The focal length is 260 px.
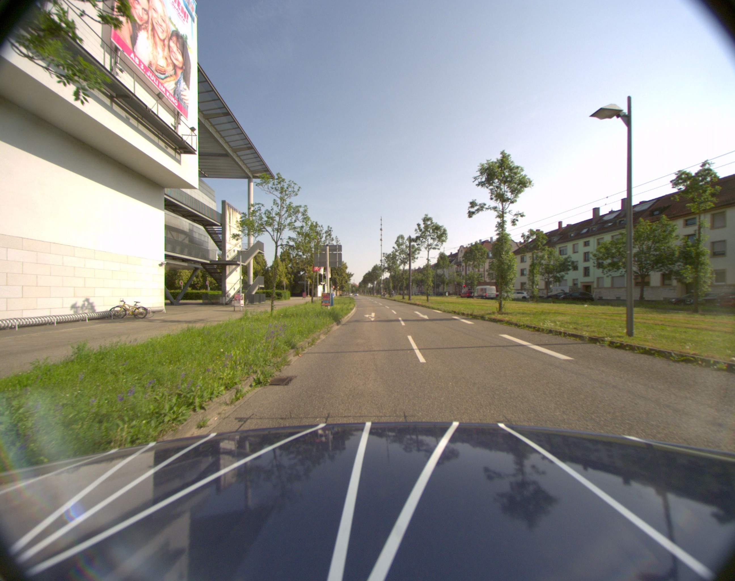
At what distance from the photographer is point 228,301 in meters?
26.6

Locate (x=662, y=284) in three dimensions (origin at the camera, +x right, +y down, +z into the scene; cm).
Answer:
(3770, -116, 3310)

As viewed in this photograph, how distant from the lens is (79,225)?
12.0 m

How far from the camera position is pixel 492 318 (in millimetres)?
12337

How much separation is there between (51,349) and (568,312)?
22378mm

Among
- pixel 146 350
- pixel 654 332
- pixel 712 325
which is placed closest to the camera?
pixel 146 350

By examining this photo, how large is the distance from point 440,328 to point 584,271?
157ft

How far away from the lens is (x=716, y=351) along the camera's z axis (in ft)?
18.8

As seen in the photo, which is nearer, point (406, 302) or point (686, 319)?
point (686, 319)

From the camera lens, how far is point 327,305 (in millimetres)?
18115

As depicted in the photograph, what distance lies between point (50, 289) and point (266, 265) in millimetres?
61817

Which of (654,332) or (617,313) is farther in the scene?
(617,313)

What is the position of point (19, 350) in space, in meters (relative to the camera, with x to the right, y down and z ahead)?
(-9.49, 1.54, 7.01)

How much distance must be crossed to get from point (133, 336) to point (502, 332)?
13.3 m

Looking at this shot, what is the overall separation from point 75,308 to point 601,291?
5840 centimetres

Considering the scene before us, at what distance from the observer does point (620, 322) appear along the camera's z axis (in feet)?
35.4

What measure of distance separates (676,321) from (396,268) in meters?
40.0

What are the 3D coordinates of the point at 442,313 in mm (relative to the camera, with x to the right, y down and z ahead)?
(4786, 1338, 16795)

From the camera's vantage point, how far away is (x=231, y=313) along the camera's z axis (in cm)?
1789

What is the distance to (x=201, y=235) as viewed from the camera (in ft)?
92.4

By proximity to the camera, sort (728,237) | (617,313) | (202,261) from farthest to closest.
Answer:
(728,237) → (202,261) → (617,313)

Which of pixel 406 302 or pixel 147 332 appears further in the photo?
pixel 406 302

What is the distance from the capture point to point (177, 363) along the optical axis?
5204 mm
